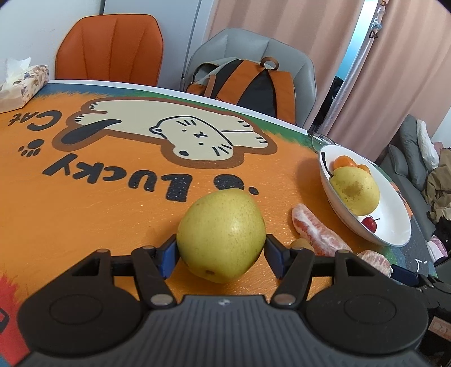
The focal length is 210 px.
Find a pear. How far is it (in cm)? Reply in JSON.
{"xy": [221, 232], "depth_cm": 12.1}
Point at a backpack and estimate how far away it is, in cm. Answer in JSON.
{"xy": [243, 83], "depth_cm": 59.6}
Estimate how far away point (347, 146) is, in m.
1.609
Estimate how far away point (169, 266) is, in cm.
11.4
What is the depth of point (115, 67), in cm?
71.6
